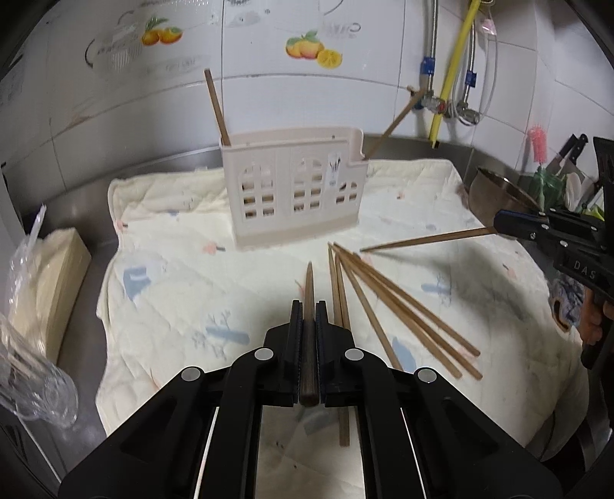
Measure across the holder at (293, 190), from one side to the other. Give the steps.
True span: about 15.4 cm
Edges: (290, 128), (306, 238)
Span in the image = sqrt((306 - 290)^2 + (238 - 128)^2) = 111 px
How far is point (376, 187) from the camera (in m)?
0.445
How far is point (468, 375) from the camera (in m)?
0.175
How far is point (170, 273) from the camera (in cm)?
26.4
